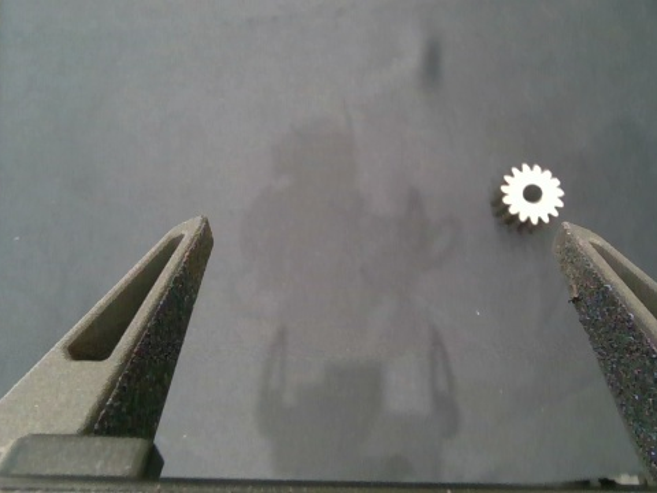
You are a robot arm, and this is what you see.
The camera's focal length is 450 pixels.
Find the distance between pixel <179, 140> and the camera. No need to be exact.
34 centimeters
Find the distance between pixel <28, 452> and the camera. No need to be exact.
6 centimeters
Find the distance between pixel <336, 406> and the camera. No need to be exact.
30 centimeters
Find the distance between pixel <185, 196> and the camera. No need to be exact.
33 centimeters
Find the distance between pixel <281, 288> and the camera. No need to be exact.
31 centimeters
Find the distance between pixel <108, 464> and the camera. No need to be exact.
6 centimeters
